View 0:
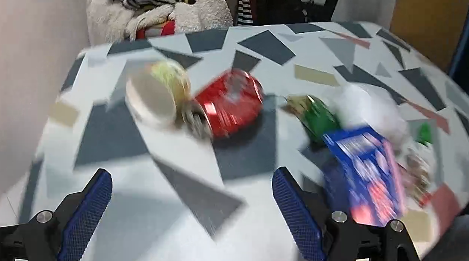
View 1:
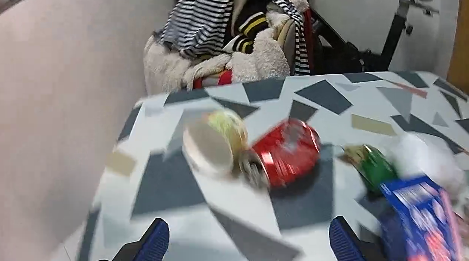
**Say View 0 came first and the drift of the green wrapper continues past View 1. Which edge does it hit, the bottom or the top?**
the bottom

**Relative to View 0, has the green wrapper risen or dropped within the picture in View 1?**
dropped

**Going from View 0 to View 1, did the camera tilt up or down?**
up

